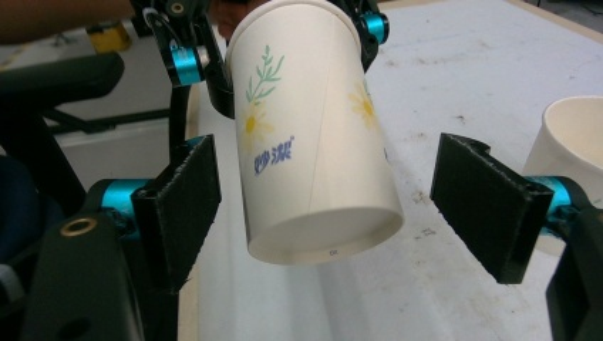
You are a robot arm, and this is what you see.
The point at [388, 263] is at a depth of 20.4 centimetres.
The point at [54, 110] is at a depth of 124.3 centimetres.
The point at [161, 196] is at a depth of 6.9 centimetres.
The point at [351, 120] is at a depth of 8.9 centimetres.
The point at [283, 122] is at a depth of 8.7 centimetres.
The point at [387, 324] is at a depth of 17.8 centimetres.
